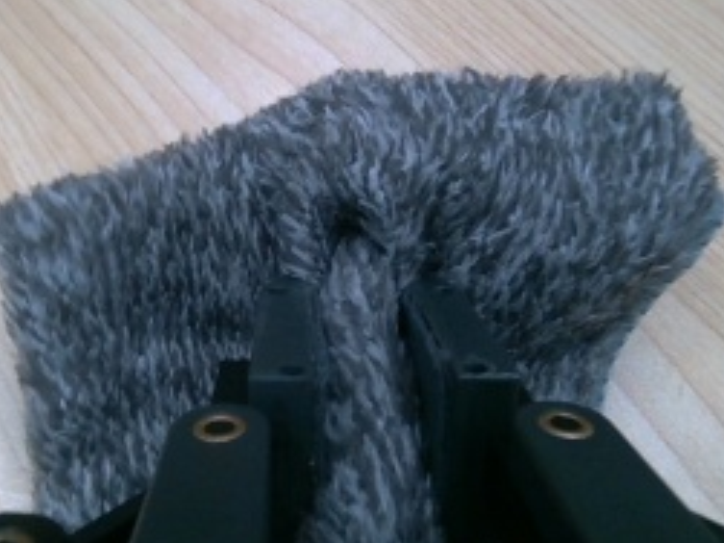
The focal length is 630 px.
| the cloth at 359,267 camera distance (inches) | 4 |
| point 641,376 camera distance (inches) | 5 |
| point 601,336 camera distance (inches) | 4 |
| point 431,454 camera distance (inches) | 3 |
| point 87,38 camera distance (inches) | 6 |
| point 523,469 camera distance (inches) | 3 |
